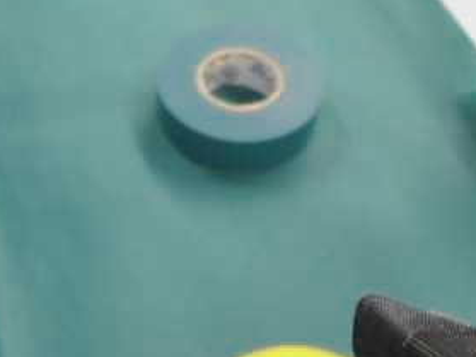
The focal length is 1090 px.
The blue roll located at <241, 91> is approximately 0.07m in width.
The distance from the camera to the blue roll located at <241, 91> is 0.49m.
